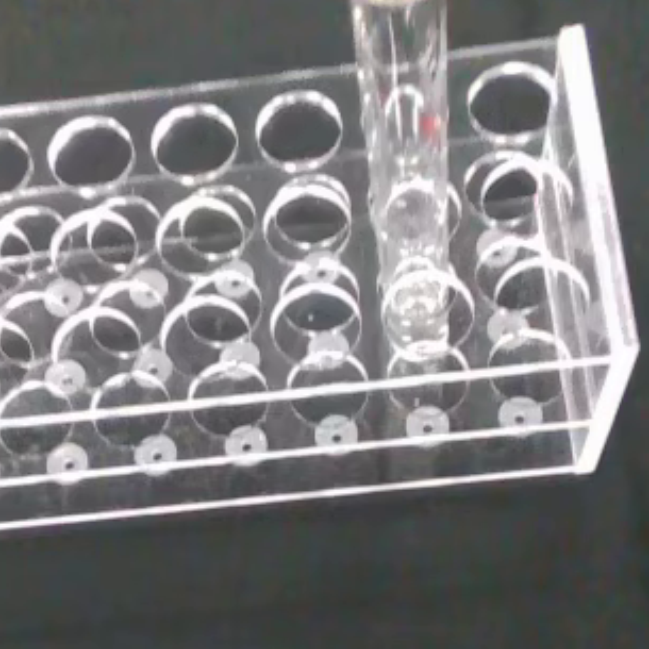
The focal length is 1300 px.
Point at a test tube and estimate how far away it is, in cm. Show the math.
Position in the image: (401, 188)
Endpoints: (368, 165), (447, 163)
Span in pixels = √((447 − 368)² + (165 − 163)²) = 79 px
True span ≈ 1.6 cm
Depth = focal length × true span / span in pixels = 1300 × 1.6 / 79 = 26.3 cm
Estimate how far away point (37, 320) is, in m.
0.334
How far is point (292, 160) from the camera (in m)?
0.312
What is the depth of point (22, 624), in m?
0.332
